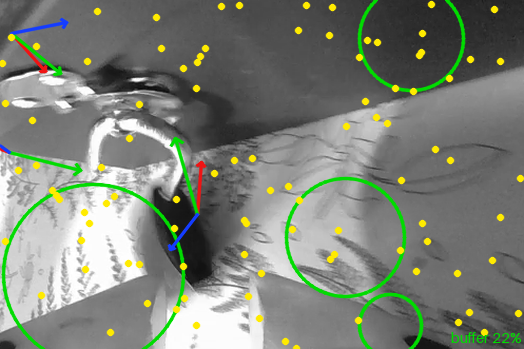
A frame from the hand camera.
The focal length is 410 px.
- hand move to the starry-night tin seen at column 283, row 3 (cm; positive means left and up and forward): -1.1, 6.4, -0.6
